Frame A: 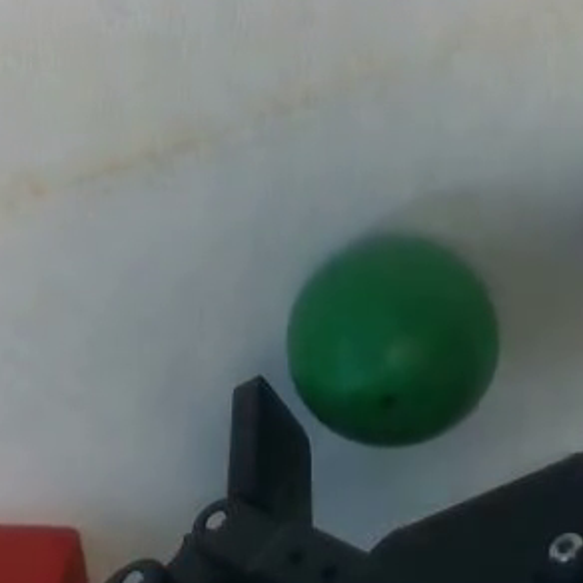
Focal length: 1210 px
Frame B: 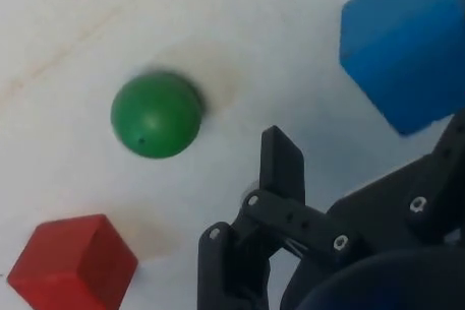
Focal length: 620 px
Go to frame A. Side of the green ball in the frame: right.
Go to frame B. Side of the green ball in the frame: left.
